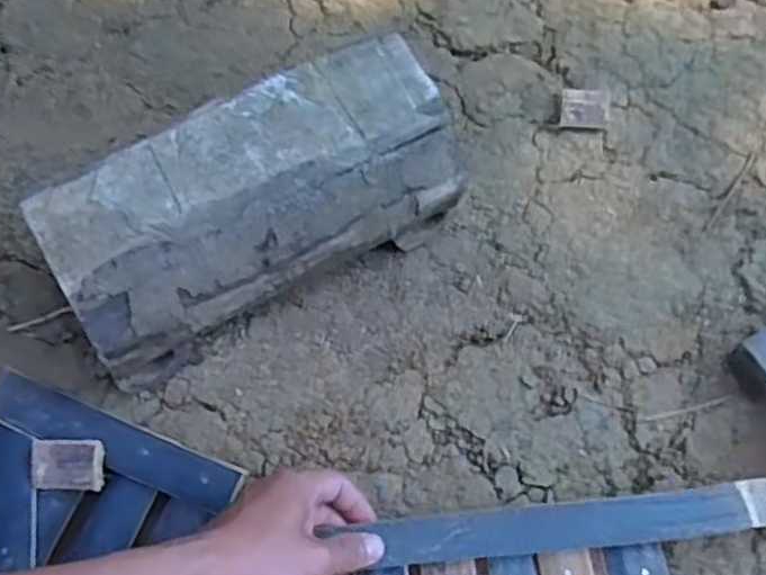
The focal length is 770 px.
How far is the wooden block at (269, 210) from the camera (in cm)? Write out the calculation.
Edges: (69, 301), (446, 104)
True span ≈ 30.8 cm
Span in pixels = √((446 − 69)² + (301 − 104)²) = 425 px
Distance from the camera = focal length × true span ÷ span in pixels = 770 × 30.8 ÷ 425 = 55.8 cm
